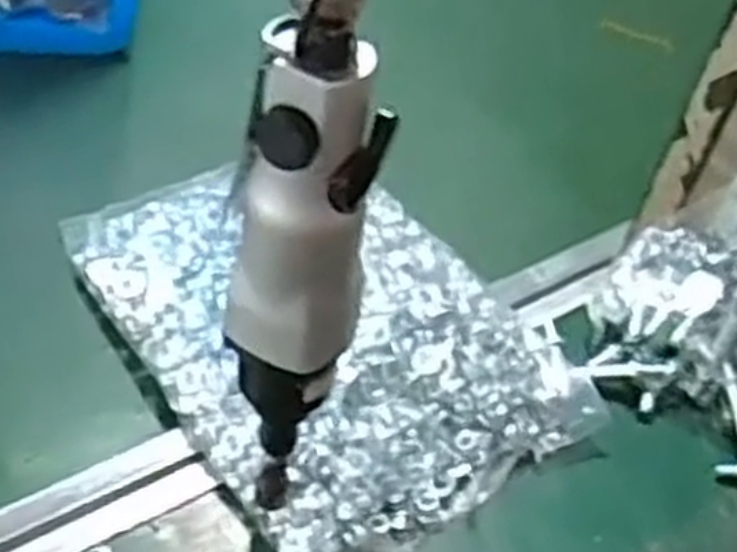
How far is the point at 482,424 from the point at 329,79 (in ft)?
0.897

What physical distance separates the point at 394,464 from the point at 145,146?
290mm

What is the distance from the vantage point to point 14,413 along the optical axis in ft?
1.895

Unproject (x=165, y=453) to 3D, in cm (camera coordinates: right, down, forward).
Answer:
(-10.5, 9.2, 56.0)

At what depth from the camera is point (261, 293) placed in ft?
1.391

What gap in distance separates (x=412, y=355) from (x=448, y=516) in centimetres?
8.6

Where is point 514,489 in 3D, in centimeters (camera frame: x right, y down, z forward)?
(7.6, 11.3, 58.6)

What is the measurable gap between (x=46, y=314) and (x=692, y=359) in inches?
14.34

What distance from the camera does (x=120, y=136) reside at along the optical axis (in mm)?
736

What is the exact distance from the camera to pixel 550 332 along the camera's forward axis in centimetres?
64.8

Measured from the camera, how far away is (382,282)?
0.612m

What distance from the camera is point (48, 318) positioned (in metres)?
0.626

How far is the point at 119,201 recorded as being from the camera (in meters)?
0.680

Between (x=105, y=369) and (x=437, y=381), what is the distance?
0.183 m

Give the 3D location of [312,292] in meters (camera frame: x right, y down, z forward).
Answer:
(-0.022, 0.007, 0.422)

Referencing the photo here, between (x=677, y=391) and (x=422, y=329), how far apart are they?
15.2cm

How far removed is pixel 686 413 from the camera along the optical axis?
0.633 metres

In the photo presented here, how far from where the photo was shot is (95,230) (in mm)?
656
